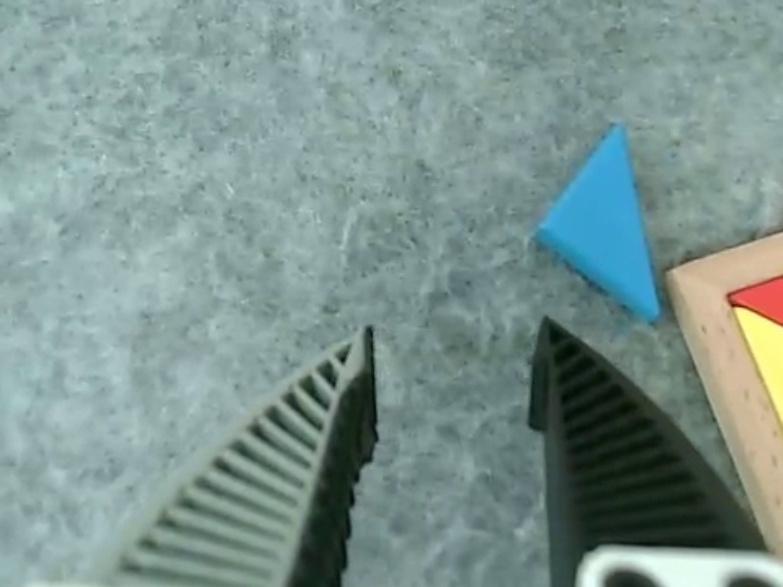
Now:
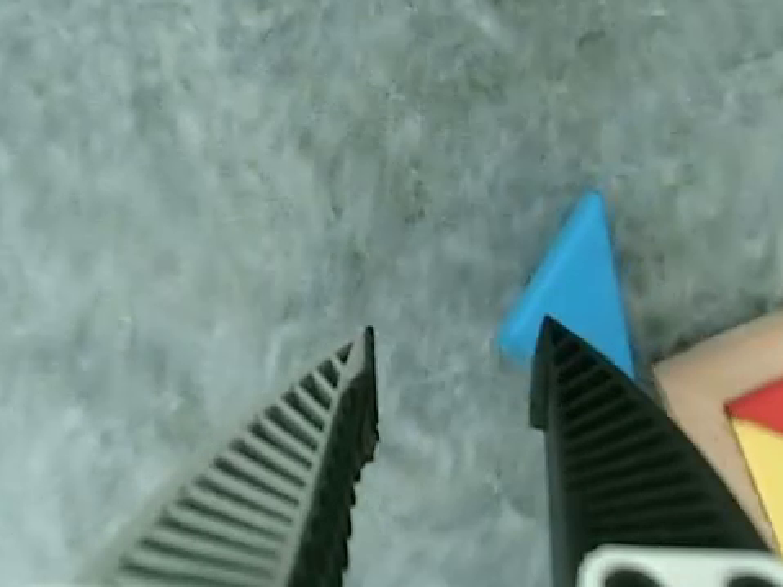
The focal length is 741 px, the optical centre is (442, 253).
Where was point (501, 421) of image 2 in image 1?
[535, 311]
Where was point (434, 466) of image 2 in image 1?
[474, 346]
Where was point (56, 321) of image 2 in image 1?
[166, 184]
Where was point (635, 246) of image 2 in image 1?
[647, 181]
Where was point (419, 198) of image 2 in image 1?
[476, 123]
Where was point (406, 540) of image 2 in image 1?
[444, 413]
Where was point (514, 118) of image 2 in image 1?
[552, 77]
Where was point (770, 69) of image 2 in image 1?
[743, 66]
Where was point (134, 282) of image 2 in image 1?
[239, 160]
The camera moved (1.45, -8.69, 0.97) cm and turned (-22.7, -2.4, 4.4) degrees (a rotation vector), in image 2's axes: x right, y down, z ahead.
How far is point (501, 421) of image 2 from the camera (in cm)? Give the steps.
In image 1: (535, 311)
Lens distortion: small
With the camera's turn undone = (535, 311) rotated by (22.7, 2.4, -4.4) degrees = (565, -1)
Disparity in y = -1 - 421 = -422 px
Pixels from centre = -1 - 253 = -254 px
Depth = (focal length · move down - pixels from centre · move ahead) / disparity = (741 · (-8.69) - (-254) · 0.97) / (-422) = (-6439.29 - (-246.38)) / (-422) = -6192.91 / (-422) = 14.7 cm
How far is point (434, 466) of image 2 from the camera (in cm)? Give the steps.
In image 1: (474, 346)
Lens distortion: small
With the camera's turn undone = (474, 346) rotated by (22.7, 2.4, -4.4) degrees = (503, 43)
Disparity in y = 43 - 466 = -423 px
Pixels from centre = 43 - 253 = -210 px
Depth = (focal length · move down - pixels from centre · move ahead) / disparity = (741 · (-8.69) - (-210) · 0.97) / (-423) = (-6439.29 - (-203.7)) / (-423) = -6235.59 / (-423) = 14.7 cm
